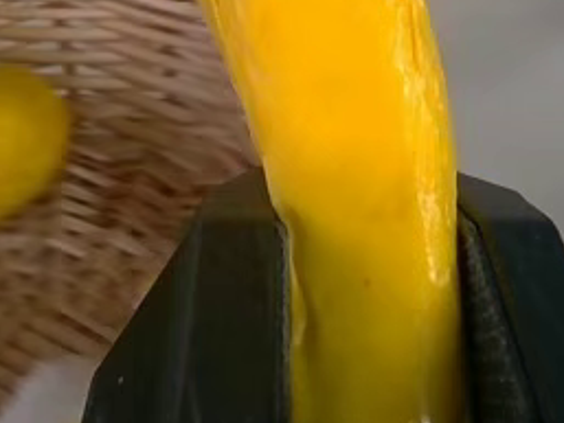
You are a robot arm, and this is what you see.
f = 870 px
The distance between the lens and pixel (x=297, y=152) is 0.078 m.
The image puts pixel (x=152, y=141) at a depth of 0.275 m.
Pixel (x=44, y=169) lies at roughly 0.257 m from the camera.
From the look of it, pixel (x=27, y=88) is 0.254 m from the camera.
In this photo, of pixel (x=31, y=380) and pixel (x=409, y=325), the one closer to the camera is pixel (x=409, y=325).
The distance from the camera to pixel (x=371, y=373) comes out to 0.073 m.
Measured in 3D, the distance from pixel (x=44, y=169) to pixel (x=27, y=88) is 0.025 m.
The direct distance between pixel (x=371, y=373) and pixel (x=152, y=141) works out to 0.211 m.
